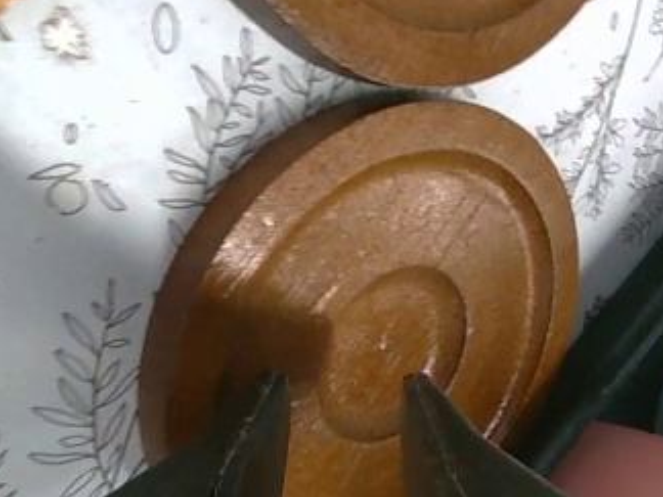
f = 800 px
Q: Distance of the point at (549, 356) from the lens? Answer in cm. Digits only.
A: 19.7
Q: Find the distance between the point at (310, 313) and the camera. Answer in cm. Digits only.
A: 15.0
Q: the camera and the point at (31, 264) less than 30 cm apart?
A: yep
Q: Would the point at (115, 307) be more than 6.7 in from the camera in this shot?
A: nope
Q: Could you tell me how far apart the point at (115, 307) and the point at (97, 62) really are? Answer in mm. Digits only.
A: 40
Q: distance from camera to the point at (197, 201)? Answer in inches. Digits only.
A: 5.5
